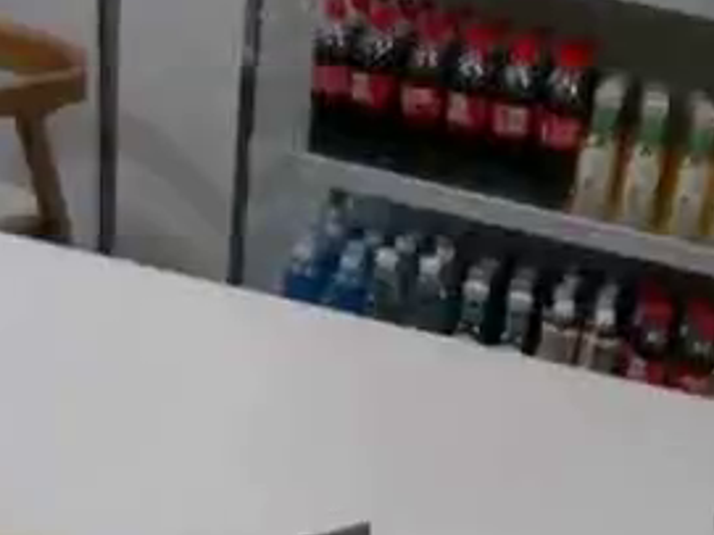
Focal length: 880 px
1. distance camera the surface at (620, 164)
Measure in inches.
51.1 in.
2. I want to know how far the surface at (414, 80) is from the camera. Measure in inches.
53.8 in.
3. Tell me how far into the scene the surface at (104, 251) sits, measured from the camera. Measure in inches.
90.3 in.
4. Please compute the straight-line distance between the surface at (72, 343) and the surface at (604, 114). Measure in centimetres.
92.4 cm.
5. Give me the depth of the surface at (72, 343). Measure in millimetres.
590 mm.
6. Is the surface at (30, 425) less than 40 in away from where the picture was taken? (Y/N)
Y.
